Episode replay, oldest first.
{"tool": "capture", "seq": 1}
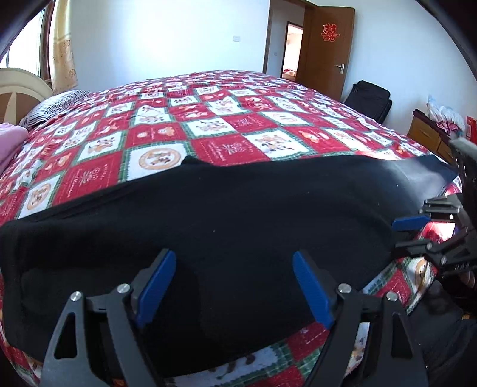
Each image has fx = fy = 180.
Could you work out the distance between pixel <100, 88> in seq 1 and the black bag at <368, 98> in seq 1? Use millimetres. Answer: 3245 mm
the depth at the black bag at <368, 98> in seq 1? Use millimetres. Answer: 1474 mm
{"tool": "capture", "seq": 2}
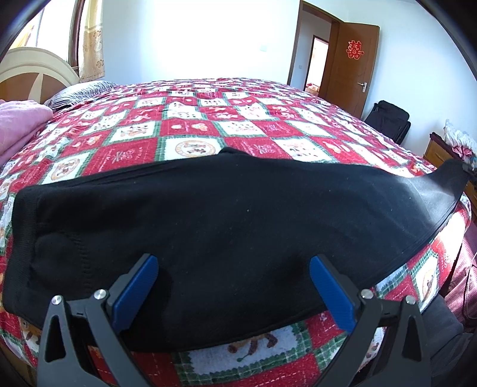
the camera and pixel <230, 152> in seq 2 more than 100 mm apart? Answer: Yes
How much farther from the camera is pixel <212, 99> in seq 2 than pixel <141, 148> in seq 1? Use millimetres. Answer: 287 mm
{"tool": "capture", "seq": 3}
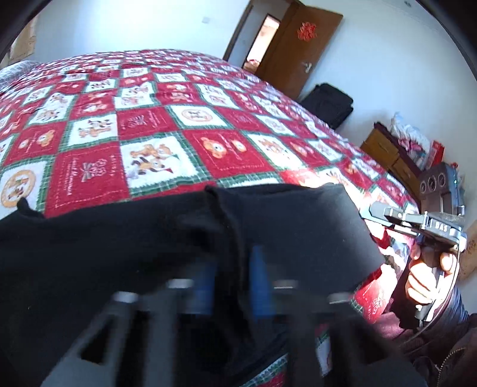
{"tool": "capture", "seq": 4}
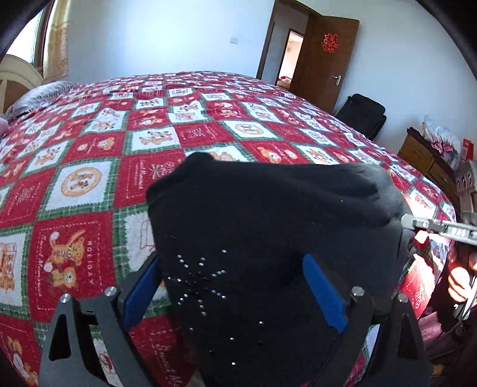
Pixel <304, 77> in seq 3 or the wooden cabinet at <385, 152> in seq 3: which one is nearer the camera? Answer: The wooden cabinet at <385, 152> in seq 3
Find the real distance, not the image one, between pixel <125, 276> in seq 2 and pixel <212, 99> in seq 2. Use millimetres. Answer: 561 mm
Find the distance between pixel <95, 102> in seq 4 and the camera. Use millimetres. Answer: 364 mm
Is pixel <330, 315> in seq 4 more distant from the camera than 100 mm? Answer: No
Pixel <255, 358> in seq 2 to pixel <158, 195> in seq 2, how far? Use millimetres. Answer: 140 mm
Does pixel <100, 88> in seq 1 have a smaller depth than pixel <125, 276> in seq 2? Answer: No
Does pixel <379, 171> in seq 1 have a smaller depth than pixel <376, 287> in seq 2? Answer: No
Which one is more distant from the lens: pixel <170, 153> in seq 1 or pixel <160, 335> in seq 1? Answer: Pixel <170, 153> in seq 1
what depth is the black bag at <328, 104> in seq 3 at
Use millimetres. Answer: 1742 mm
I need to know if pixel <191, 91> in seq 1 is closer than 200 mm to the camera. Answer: No
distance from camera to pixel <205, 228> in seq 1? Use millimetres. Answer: 128 mm
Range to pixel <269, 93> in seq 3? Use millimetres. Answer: 649 mm
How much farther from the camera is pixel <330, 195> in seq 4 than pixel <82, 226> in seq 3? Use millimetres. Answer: 57 mm
